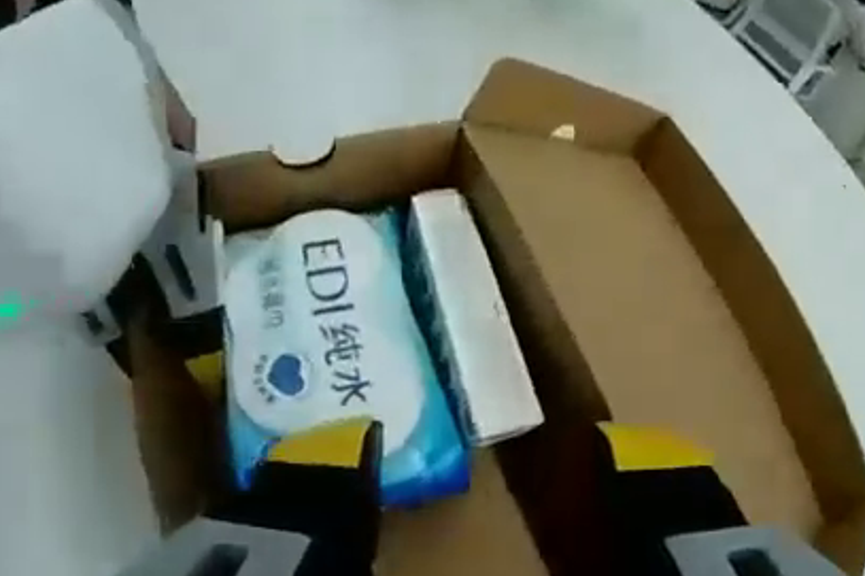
If the image is turned a quarter turn counterclockwise, does the wipes pack near (315,360) end up lower or higher than the slim white pack near (468,315)?
lower
Splitting the image down the middle, would the right piece hold more or less of the box near (693,326) than the left piece?
more
In this frame rotated by 180 degrees, is the slim white pack near (468,315) to the left or right of the wipes pack near (315,360)?
left
If a hand at the photo's centre reaches for the box near (693,326), does it go left or right?
right
